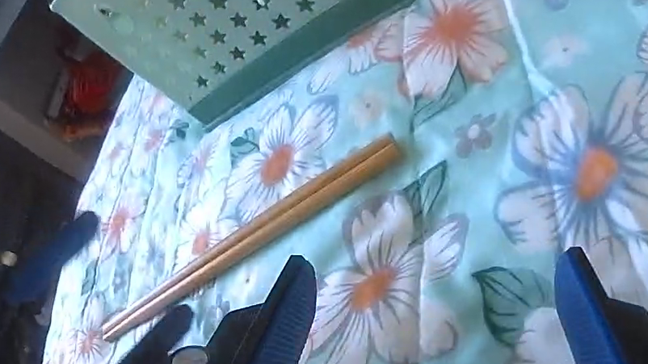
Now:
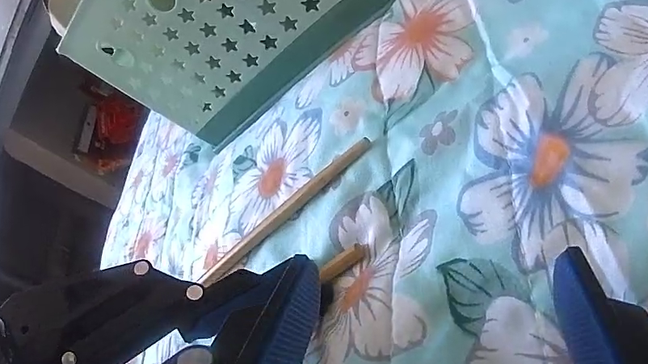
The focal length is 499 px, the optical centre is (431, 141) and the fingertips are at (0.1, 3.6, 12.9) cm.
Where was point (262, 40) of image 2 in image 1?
[274, 19]
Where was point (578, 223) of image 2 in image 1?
[622, 239]
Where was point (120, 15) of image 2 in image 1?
out of view
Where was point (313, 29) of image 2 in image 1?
[330, 13]
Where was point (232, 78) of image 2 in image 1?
[235, 55]
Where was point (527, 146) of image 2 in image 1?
[570, 158]
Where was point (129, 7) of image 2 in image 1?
out of view
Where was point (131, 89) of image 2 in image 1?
[125, 56]
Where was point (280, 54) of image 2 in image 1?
[291, 35]
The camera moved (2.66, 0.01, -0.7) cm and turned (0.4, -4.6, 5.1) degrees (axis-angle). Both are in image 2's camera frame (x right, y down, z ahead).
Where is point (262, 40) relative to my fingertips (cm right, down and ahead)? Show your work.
In image 1: (274, 19)
Lens distortion: small
With the camera's turn undone = (274, 19) rotated by (-0.4, 4.6, -5.1) degrees = (307, 38)
Shift in x = 307 - 262 = 45 px
Pixels from centre = 307 - 431 = -124 px
Depth = (focal length * move right - pixels from centre * move ahead) / shift = (499 * 2.66 - (-124) * (-0.7)) / 45 = (1327.34 - 86.8) / 45 = 1240.54 / 45 = 27.6 cm
Right of the camera ~ -9.9 cm
Down from the camera ~ -5.9 cm
From the fingertips = (right, down, depth) - fingertips = (-9.9, -5.9, 27.6) - (0.1, 3.6, 12.9) = (-10.0, -9.5, 14.7) cm
Between the fingers? no
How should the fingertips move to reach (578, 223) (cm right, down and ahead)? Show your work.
In image 1: (622, 239)
Lens distortion: too large to triangulate
Estimated depth ~ 13.7 cm
Right of the camera ~ 4.2 cm
Down from the camera ~ 2.4 cm
From the fingertips = (right, down, depth) - fingertips = (4.2, 2.4, 13.7) - (0.1, 3.6, 12.9) = (4.1, -1.2, 0.8) cm
Between the fingers? maybe
